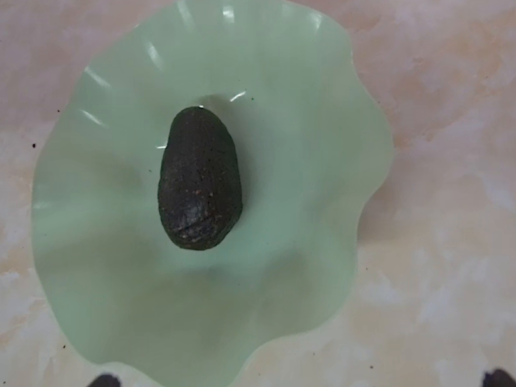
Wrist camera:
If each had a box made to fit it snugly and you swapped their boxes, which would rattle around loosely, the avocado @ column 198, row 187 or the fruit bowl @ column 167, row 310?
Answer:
the avocado
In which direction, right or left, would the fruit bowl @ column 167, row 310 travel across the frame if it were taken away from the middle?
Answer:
left
